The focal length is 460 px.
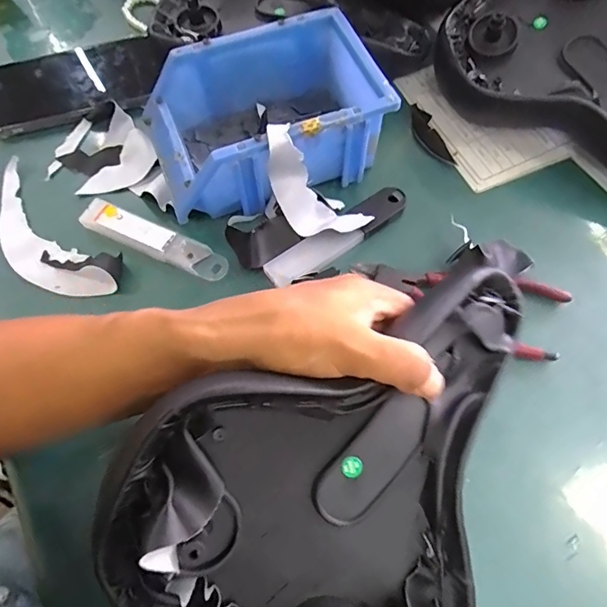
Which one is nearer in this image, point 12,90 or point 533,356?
point 533,356

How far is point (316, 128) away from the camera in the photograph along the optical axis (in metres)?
0.318

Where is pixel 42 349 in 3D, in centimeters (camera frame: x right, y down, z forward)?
(-13.5, 2.4, 23.5)

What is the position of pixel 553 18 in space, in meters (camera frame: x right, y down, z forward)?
(0.214, -0.245, 0.388)

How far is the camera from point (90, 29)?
1.624 ft

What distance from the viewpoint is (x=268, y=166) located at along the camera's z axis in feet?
1.079

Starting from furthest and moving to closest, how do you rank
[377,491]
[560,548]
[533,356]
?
[533,356]
[560,548]
[377,491]

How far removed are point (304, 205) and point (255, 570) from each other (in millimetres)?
251

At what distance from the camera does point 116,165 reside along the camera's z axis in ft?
1.300

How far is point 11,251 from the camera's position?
361 millimetres

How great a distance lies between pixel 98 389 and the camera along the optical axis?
0.235 metres

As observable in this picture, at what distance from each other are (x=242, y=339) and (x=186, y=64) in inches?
10.33

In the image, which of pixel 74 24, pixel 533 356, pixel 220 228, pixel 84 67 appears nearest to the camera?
pixel 533 356

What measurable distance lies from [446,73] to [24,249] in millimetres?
385

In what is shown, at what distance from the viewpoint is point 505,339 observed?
0.248 m

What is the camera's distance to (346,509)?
223 millimetres

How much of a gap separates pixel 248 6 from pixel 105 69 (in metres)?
0.152

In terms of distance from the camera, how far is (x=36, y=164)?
403 millimetres

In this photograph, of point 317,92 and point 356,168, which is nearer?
point 356,168

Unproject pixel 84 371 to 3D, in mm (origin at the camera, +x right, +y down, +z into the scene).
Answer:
(-111, 35, 233)

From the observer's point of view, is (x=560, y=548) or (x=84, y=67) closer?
(x=560, y=548)

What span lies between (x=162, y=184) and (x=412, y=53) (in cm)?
25.3

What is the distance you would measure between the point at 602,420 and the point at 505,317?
126 mm
